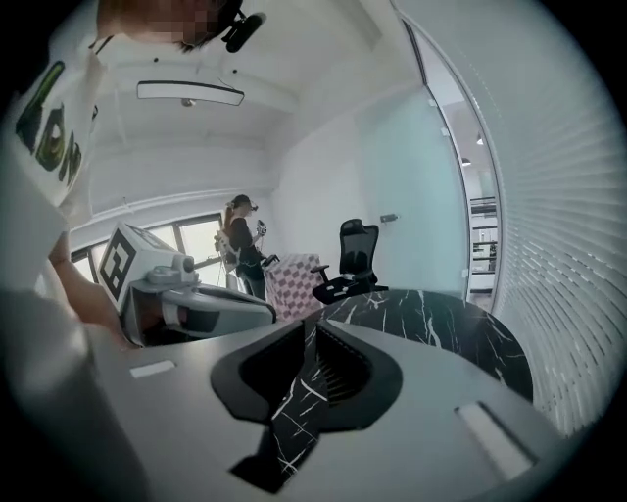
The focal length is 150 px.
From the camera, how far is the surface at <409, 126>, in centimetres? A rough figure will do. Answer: Around 116 cm
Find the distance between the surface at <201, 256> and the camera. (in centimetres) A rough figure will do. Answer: Around 254 cm
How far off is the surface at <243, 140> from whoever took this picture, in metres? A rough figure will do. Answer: Around 2.72 m
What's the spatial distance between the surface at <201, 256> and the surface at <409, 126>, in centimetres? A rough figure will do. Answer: Around 383 cm
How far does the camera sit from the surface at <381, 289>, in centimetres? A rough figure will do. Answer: Around 177 cm
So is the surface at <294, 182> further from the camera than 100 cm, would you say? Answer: Yes
